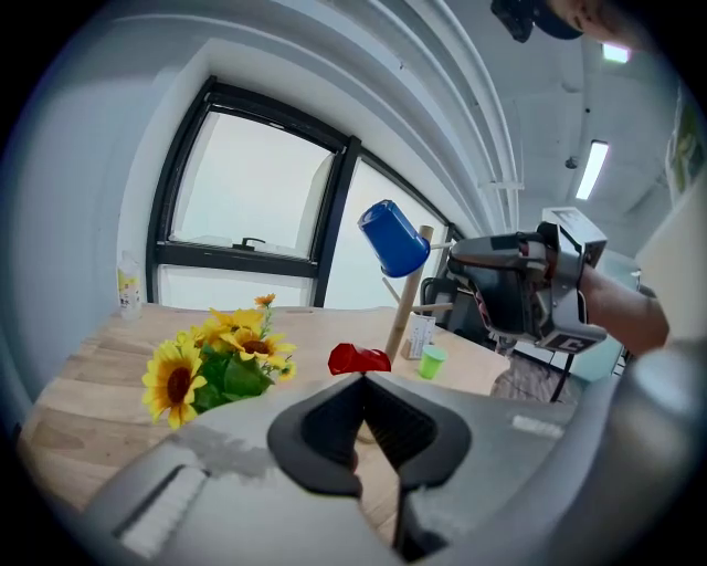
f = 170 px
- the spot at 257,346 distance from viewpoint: 7.0 inches
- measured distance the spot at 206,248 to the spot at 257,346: 31.6 inches
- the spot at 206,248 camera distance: 24.7 inches
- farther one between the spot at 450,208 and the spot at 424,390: the spot at 450,208
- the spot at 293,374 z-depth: 9.9 inches
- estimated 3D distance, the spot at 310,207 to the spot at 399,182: 31.3 inches
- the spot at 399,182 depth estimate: 48.8 inches
